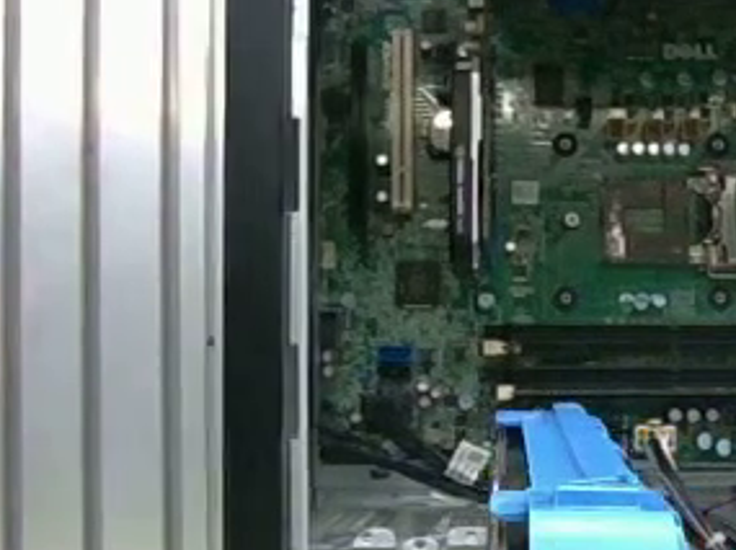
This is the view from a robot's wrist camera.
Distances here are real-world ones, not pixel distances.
The segment joining the spot at pixel <272, 280> and the spot at pixel <287, 367> has a length of 2.9 cm.
As the crow flies, the spot at pixel <16, 89> to the spot at pixel <429, 158> is 21.5 cm.
Measured from the camera, the farther of the spot at pixel <429, 158> and the spot at pixel <287, 367> is the spot at pixel <429, 158>.
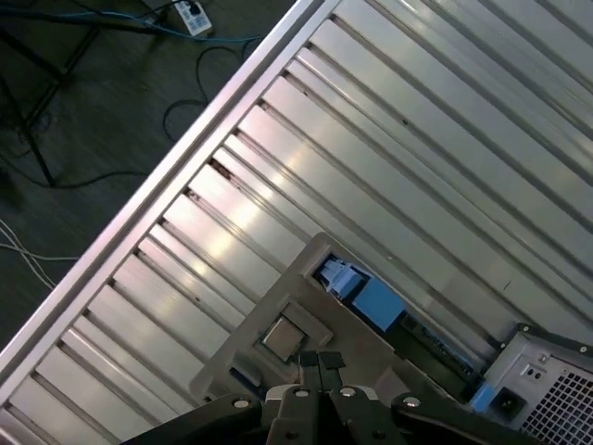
The segment joining the spot at pixel <227, 50> and the spot at pixel <426, 155> has a length of 106.5 cm.
As the crow flies, the spot at pixel <157, 233> to the spot at pixel <42, 355> is 16.8 cm.
Measured from the camera, the farther of the spot at pixel <227, 50> and the spot at pixel <42, 355> is the spot at pixel <227, 50>.
